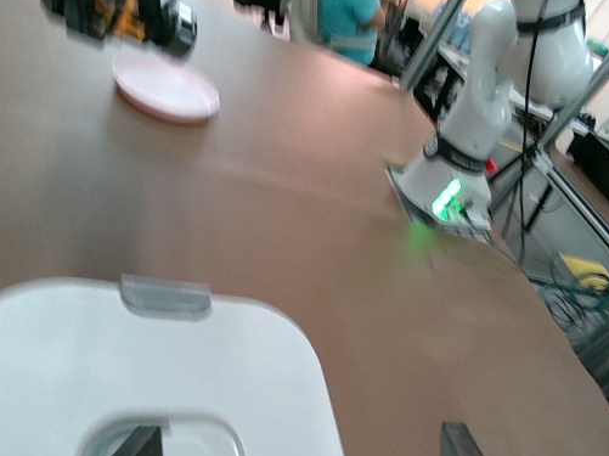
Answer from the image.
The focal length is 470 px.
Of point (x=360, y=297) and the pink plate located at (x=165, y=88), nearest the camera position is point (x=360, y=297).
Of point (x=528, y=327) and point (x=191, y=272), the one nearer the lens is point (x=191, y=272).
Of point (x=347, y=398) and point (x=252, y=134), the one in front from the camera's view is point (x=347, y=398).
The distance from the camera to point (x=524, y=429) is 61.8 cm.
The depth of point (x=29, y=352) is 28.2 cm.
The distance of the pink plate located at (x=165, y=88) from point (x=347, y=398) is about 65.0 cm.
